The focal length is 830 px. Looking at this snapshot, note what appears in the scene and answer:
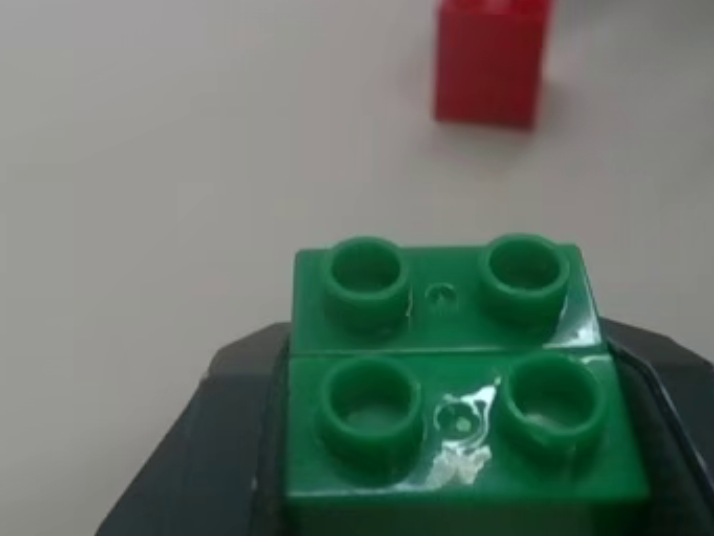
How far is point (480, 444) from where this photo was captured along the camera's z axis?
7.3 centimetres

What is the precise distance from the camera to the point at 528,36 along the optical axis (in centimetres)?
20.6

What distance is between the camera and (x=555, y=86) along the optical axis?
23.7cm

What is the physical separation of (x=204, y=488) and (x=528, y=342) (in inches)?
1.37

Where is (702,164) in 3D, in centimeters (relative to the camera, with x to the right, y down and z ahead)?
(9.0, -2.7, 21.8)

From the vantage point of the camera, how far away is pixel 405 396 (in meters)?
0.074

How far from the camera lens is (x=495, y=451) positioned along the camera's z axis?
72mm

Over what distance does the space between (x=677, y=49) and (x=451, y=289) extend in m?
0.192

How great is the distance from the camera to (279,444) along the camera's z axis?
74 mm

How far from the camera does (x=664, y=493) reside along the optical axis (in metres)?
0.068

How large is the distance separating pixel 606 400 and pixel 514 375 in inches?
0.40

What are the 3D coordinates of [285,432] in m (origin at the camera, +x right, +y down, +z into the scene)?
(-0.007, 0.015, 0.075)

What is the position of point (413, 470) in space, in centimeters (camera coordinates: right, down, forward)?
(0.5, 1.8, 7.1)

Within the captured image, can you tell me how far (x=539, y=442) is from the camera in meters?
0.070

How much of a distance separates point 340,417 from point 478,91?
0.526 ft

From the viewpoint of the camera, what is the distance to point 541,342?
81 millimetres
